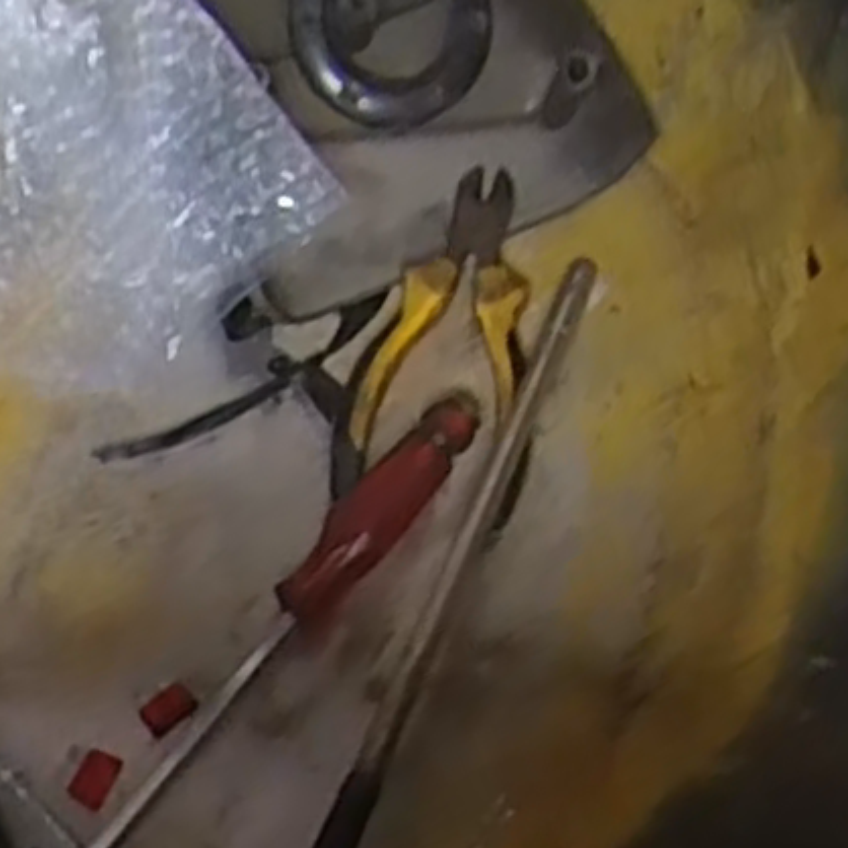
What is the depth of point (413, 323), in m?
0.556
